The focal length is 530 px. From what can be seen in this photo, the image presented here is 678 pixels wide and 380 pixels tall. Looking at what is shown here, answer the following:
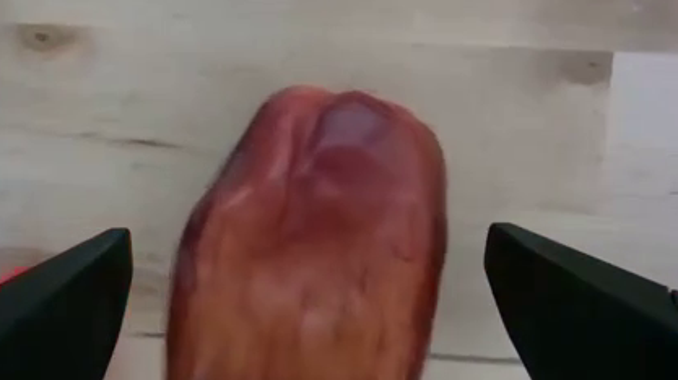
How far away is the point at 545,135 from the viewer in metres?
0.151

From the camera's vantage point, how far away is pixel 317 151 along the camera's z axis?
0.102 meters

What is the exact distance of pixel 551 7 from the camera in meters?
0.146

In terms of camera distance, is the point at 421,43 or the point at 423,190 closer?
the point at 423,190

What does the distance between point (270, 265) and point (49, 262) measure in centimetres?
3.8

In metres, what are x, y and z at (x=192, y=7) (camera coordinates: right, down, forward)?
(-0.040, -0.050, 0.140)

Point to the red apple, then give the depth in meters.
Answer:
(309, 275), 0.097 meters

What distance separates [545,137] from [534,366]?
0.072 meters

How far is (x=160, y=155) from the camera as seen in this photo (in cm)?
14.5

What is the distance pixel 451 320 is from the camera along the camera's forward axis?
15.6 centimetres

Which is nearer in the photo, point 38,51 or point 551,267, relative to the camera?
point 551,267

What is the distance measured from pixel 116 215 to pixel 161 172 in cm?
1.8

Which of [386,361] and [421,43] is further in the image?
[421,43]

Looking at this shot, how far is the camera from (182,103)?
0.472ft

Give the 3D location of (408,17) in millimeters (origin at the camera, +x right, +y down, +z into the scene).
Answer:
(18, -47, 144)

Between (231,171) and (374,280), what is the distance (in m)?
0.035

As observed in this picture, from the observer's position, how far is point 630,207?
0.154m

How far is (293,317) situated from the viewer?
0.096 m
